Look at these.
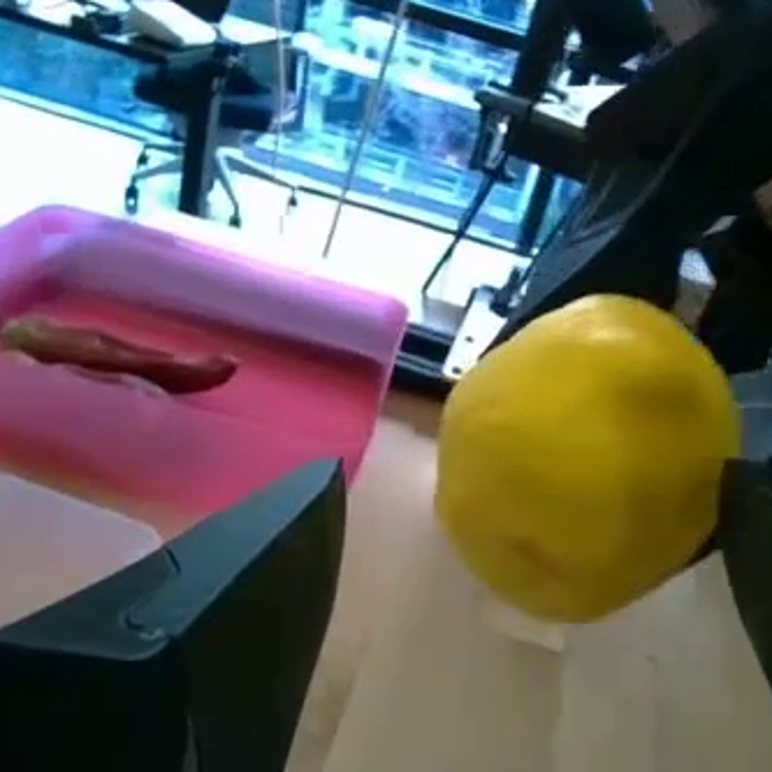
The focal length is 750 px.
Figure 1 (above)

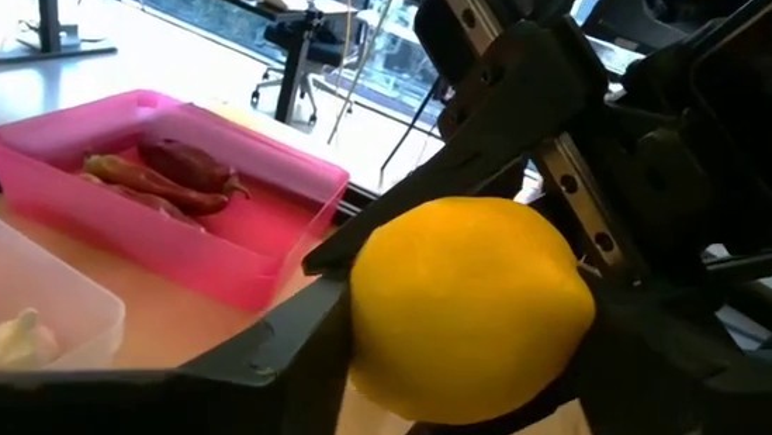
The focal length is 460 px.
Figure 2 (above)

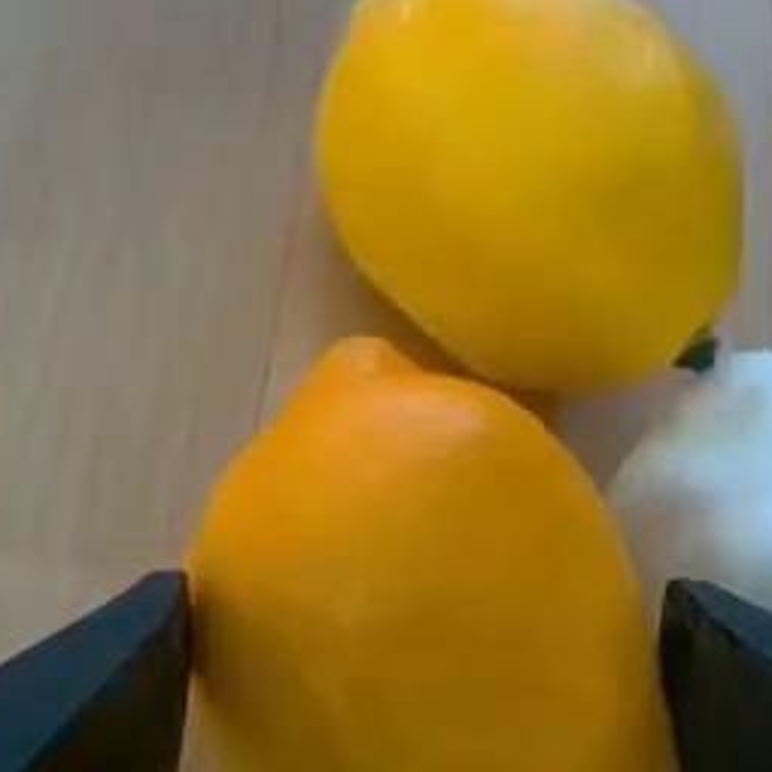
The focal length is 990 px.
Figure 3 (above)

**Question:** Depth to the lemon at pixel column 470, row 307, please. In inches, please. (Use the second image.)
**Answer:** 3.2

